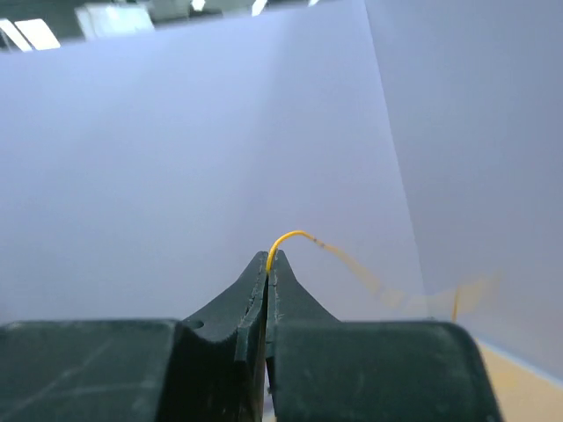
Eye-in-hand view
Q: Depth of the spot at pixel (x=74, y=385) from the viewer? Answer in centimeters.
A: 3.1 centimetres
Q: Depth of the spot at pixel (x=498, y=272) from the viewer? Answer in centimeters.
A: 56.8 centimetres
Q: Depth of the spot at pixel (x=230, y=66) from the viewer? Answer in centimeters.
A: 56.1 centimetres
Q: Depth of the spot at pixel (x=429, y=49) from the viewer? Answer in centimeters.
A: 53.3 centimetres
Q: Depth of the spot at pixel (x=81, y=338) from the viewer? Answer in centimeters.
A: 3.3 centimetres
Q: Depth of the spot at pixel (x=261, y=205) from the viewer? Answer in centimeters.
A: 63.0 centimetres
